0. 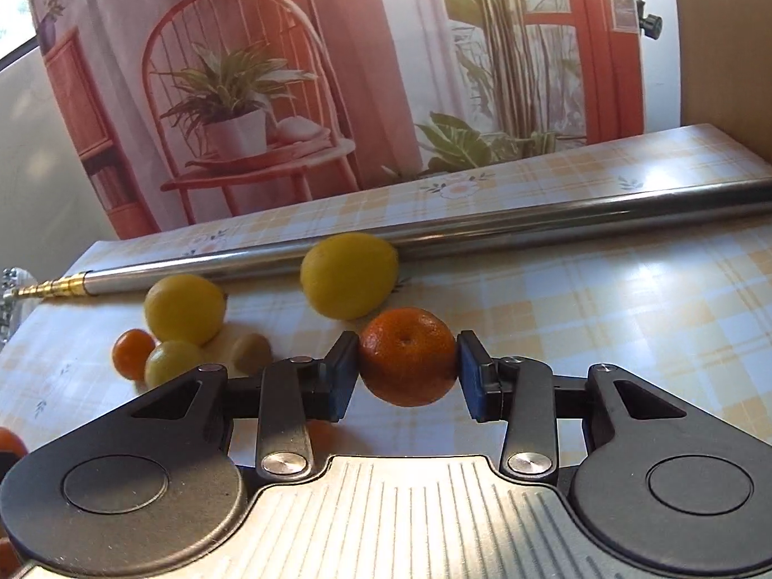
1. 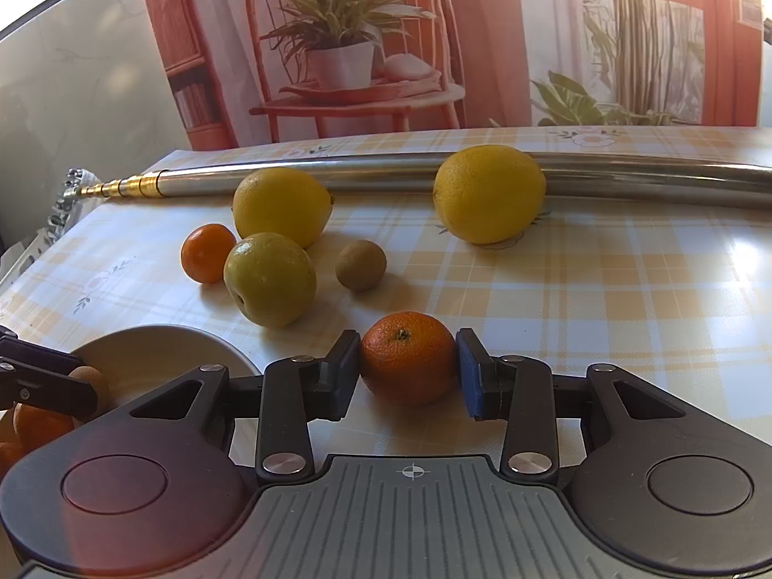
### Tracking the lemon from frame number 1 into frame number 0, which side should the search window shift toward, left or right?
left

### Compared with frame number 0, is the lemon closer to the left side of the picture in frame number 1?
no

